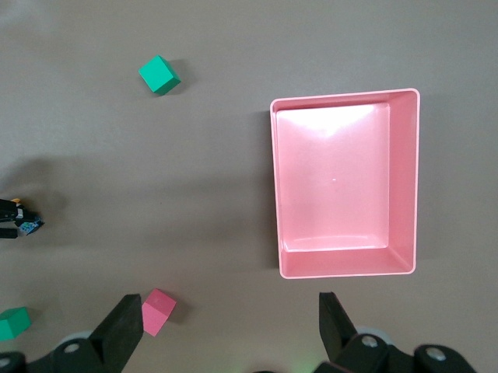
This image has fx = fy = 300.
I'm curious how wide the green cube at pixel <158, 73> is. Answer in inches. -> 2.1 in
